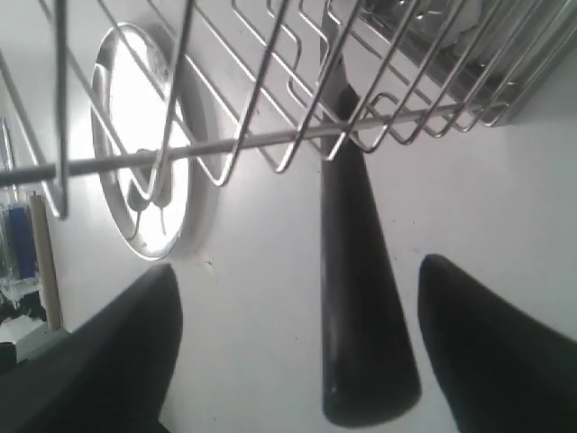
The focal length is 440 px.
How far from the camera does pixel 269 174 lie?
340mm

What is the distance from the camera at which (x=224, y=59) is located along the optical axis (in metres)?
0.37

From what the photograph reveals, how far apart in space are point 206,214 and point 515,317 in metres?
0.35

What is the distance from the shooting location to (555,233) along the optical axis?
19.6 centimetres

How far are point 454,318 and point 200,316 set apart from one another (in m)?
0.38

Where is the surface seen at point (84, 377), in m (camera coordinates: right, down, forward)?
(-0.033, 0.029, 0.072)

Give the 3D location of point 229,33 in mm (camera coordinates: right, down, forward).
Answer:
(-47, -133, 364)

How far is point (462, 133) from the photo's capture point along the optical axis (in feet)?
0.73

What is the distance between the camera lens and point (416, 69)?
0.782 ft

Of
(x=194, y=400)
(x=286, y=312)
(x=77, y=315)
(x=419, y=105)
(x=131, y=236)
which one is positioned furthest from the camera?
(x=77, y=315)

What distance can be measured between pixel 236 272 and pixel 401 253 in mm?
172

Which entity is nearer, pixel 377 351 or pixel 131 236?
pixel 377 351

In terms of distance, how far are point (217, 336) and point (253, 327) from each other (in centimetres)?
6.2

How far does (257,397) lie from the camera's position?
1.243 feet

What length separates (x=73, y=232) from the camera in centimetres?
77.3

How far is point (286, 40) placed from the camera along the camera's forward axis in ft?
1.03

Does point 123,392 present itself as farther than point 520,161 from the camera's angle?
No

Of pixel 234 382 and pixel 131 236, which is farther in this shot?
pixel 131 236

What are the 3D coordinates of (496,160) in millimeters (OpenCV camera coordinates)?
(99, -18, 212)

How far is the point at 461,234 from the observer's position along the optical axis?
0.23 m

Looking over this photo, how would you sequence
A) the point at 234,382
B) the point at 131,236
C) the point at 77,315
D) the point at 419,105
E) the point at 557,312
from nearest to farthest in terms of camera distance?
the point at 557,312, the point at 419,105, the point at 234,382, the point at 131,236, the point at 77,315

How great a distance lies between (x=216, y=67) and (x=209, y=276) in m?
0.19

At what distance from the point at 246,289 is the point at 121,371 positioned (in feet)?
0.96
